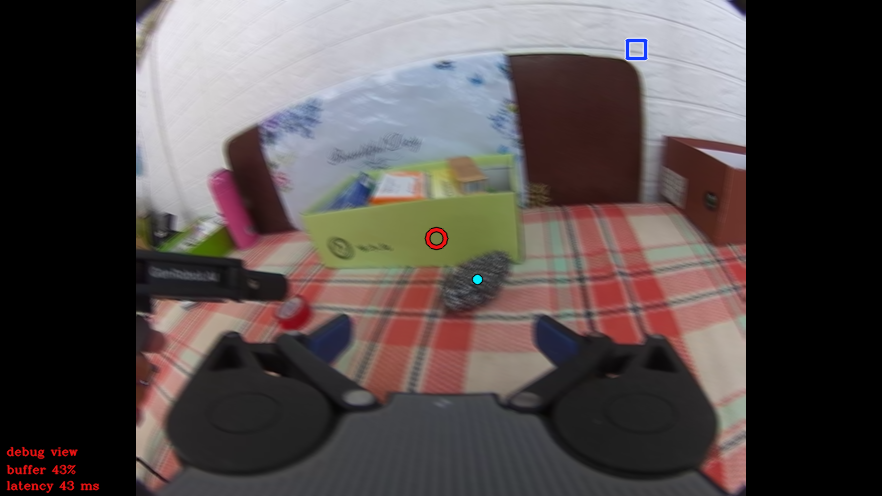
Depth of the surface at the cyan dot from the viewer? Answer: 26 cm.
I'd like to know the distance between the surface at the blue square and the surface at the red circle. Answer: 44 cm.
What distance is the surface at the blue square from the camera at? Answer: 28 cm.
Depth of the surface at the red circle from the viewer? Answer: 32 cm.
